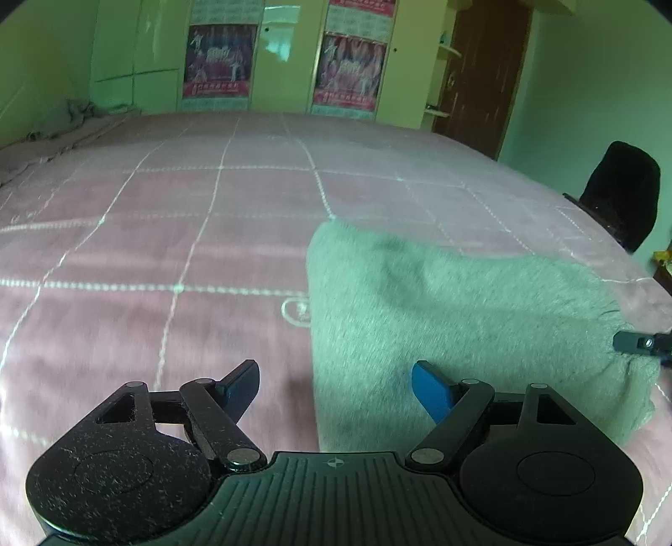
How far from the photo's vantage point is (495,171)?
31.23 inches

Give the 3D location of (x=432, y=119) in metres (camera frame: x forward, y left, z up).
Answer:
(2.123, -0.739, 1.322)

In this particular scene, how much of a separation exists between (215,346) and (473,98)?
2794mm

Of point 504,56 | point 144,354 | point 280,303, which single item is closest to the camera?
point 144,354

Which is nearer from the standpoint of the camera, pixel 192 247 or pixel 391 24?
pixel 192 247

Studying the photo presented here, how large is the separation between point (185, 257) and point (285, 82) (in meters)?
1.606

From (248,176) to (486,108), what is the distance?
8.637ft

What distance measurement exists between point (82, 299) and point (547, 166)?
9.425 ft

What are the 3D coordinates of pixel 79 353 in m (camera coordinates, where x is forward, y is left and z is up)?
(0.162, 0.177, -0.042)

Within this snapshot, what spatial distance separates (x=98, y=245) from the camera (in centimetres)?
26.0

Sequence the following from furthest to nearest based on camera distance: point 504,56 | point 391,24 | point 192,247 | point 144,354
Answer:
1. point 504,56
2. point 391,24
3. point 192,247
4. point 144,354

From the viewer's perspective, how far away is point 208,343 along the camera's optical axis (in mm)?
198

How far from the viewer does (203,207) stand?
1.168 feet

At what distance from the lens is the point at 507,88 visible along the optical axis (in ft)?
6.787

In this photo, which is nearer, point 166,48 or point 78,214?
point 78,214

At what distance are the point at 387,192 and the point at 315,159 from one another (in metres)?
0.178

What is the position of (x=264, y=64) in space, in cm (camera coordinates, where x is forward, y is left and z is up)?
(133.1, 37.9, 119.2)

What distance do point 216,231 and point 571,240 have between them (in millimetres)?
630

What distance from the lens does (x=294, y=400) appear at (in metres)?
0.177

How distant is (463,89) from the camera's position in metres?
2.040

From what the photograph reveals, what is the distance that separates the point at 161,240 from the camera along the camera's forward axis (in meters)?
0.285

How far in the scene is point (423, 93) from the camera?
5.446 ft

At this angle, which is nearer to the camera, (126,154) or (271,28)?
(126,154)
